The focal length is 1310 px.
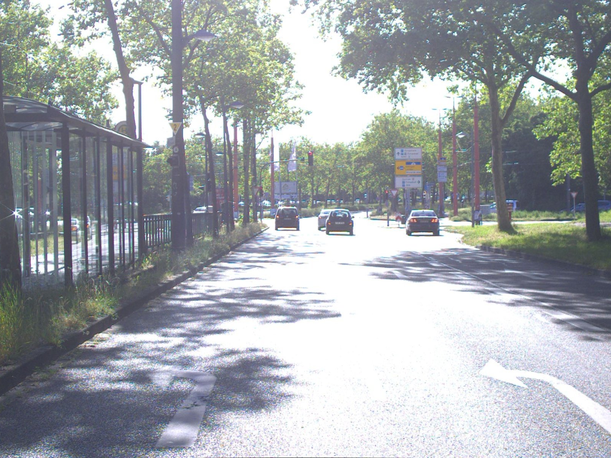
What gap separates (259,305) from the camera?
19870mm

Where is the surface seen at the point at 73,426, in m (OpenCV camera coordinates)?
(-1.57, 1.33, 8.86)

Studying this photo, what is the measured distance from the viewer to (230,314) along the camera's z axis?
717 inches

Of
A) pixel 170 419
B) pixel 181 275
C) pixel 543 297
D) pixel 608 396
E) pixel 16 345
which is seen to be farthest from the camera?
pixel 181 275

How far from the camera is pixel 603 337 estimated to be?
15219 millimetres

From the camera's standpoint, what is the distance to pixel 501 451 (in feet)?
27.0

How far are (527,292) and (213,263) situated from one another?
34.2 ft

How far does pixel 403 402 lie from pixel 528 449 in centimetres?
195

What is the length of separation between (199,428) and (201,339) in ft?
19.0

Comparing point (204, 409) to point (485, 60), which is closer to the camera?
point (204, 409)

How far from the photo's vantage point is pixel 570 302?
21.1 metres

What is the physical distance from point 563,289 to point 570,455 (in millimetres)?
16481

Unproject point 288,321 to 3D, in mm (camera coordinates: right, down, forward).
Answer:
(-216, 1201, 17183)

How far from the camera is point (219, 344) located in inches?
564

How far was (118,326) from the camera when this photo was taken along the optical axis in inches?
636

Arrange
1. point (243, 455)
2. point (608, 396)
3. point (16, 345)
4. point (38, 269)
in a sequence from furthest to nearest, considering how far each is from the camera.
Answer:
point (38, 269) → point (16, 345) → point (608, 396) → point (243, 455)

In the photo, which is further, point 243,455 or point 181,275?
point 181,275

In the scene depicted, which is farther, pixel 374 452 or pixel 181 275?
pixel 181 275

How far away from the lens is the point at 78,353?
1310 centimetres

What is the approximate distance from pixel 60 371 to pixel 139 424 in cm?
286

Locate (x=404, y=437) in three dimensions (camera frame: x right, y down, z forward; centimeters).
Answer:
(65, 137, 864)

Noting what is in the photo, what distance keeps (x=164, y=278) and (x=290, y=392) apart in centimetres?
1220

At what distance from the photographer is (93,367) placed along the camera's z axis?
477 inches
